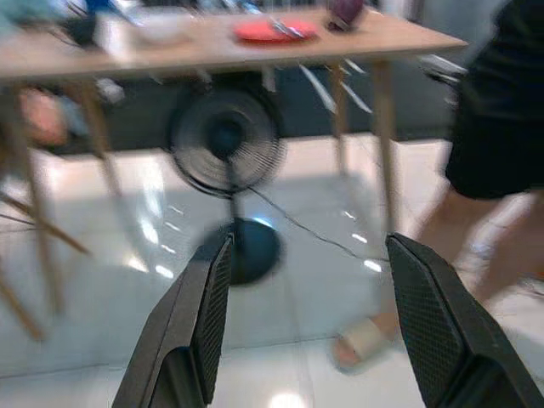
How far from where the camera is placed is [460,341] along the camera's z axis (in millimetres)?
67

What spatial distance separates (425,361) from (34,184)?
99.7cm

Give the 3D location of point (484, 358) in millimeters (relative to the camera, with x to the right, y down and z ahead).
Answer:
(39, 29, 63)

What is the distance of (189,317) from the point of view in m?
0.07

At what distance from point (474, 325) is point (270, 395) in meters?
0.83

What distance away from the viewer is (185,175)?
906 millimetres

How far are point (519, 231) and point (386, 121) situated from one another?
0.37 m

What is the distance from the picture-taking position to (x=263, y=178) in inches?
35.79

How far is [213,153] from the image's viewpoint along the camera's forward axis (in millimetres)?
894

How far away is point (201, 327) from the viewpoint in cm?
7.0

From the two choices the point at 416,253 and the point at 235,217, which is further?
the point at 235,217

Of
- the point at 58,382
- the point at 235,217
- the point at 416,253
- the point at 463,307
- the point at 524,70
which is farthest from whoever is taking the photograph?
the point at 235,217

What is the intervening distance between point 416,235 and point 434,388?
0.70 m

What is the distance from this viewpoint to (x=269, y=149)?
34.78 inches

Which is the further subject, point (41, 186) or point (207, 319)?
point (41, 186)

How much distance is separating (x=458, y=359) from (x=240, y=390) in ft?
2.77

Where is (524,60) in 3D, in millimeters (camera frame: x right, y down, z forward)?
(329, -179, 445)

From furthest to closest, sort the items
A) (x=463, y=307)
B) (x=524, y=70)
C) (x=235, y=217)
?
(x=235, y=217), (x=524, y=70), (x=463, y=307)

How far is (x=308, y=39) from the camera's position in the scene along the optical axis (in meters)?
0.76

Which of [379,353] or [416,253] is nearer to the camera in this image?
[416,253]

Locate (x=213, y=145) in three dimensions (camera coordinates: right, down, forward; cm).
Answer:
(-14.9, -13.7, 88.6)

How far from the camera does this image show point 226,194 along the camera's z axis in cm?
91.3

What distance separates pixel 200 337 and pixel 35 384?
1.02 meters
